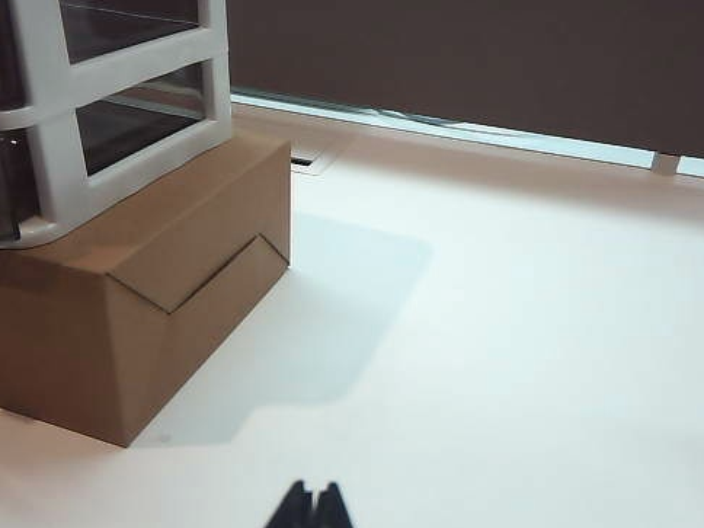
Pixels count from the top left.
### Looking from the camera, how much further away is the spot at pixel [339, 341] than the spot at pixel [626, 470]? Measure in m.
0.072 metres

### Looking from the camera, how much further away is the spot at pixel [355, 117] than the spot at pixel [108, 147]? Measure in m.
0.406 metres

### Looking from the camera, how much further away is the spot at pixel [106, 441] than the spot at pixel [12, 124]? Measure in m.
0.058 metres

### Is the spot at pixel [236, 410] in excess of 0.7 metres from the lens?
no

